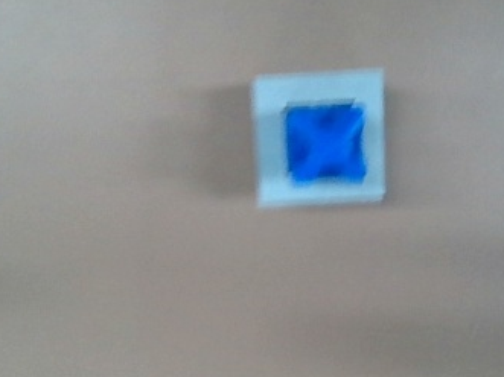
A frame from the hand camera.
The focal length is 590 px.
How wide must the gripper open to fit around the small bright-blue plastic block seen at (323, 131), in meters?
0.052

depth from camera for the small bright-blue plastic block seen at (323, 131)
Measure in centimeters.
40.5

